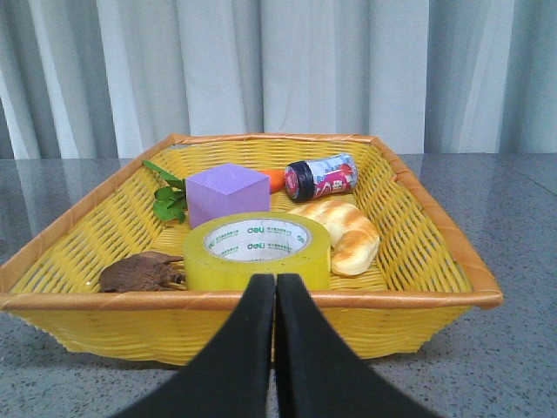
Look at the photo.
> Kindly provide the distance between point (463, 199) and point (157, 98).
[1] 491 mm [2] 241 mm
1
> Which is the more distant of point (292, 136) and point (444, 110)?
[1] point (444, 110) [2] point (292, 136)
1
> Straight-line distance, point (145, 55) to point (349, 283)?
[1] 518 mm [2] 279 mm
1
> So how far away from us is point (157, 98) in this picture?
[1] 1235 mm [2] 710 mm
2
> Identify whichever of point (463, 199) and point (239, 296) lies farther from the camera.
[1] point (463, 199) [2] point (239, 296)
1
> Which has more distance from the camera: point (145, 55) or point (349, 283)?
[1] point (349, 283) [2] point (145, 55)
2
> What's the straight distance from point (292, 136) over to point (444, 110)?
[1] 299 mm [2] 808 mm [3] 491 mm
1
